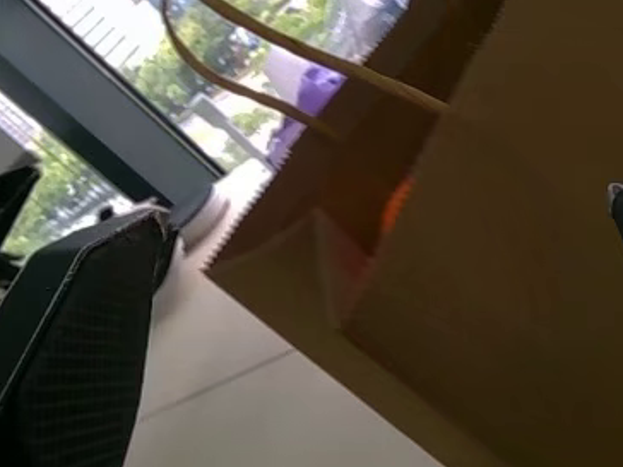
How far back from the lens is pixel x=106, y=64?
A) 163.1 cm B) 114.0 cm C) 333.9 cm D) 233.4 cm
B

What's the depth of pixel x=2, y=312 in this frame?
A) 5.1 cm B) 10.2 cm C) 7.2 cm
C

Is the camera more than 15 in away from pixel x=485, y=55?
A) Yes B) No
B

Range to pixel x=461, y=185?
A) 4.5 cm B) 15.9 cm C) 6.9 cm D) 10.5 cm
B

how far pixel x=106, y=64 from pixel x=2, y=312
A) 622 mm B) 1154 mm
B

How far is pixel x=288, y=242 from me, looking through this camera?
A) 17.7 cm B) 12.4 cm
A

